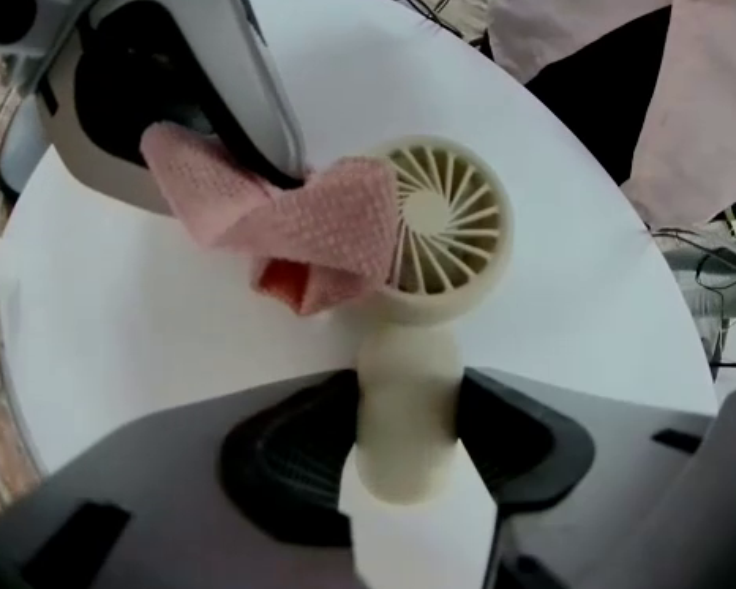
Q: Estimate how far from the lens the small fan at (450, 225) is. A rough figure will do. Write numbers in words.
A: seven centimetres
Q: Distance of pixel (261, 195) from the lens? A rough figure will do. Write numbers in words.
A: seven centimetres
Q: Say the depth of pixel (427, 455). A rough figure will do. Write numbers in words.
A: eight centimetres
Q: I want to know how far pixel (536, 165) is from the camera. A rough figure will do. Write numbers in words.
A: twelve centimetres
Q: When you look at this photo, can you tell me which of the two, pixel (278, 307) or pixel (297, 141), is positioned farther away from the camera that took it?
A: pixel (278, 307)
